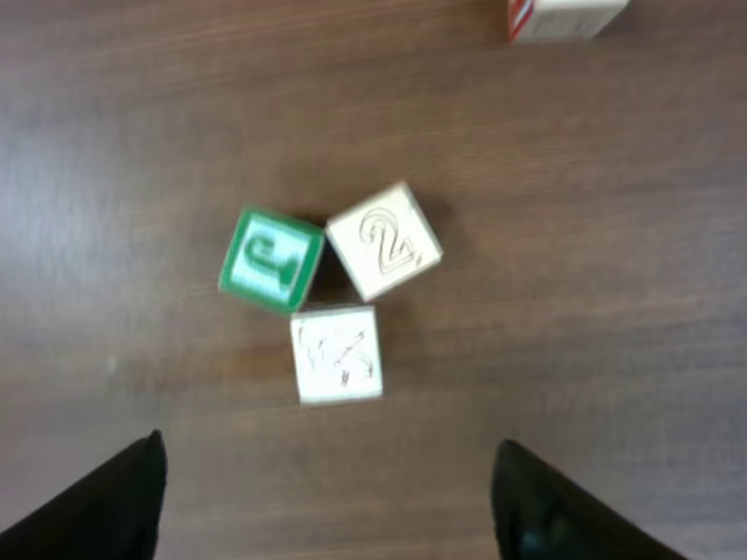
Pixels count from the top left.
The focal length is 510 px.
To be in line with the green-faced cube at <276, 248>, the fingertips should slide 18 mm to the left.
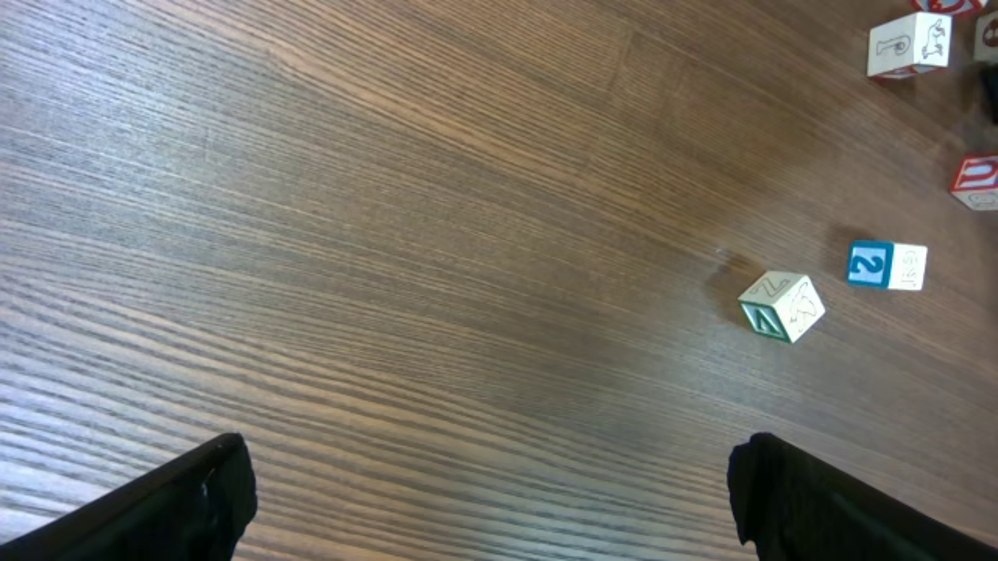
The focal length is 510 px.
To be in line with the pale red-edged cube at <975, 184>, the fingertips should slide 339 mm to the right.
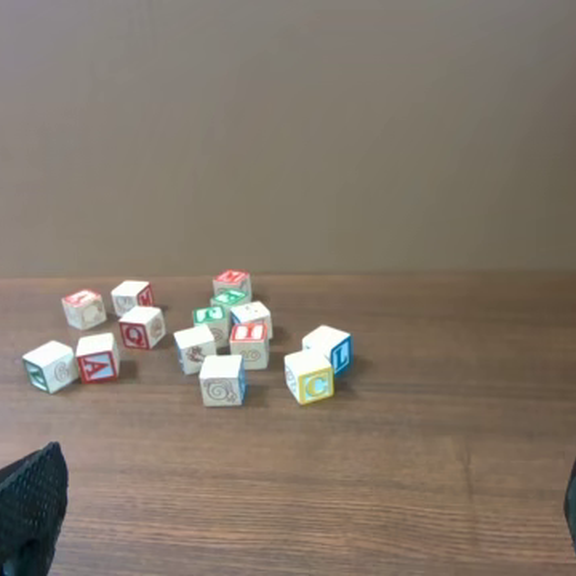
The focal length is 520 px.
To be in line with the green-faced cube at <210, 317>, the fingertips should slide 101 mm to the left.
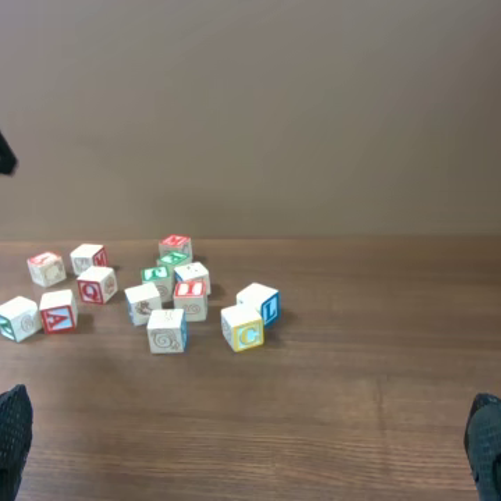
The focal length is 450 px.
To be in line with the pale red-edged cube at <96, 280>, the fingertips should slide 167 mm to the left.
